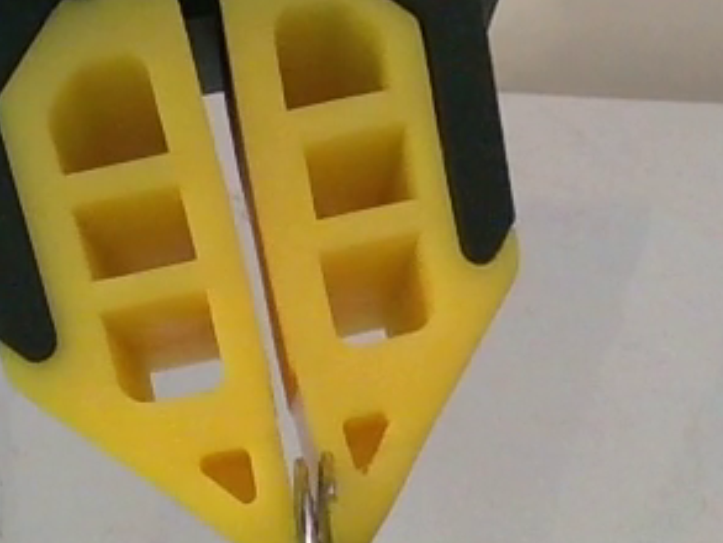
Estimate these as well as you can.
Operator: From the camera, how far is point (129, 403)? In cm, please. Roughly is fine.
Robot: roughly 10 centimetres
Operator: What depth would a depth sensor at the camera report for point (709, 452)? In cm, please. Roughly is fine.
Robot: roughly 38 centimetres
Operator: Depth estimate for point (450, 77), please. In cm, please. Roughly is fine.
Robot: roughly 10 centimetres
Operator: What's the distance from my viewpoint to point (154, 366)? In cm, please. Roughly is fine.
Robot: roughly 11 centimetres
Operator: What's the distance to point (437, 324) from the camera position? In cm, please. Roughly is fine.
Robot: roughly 10 centimetres
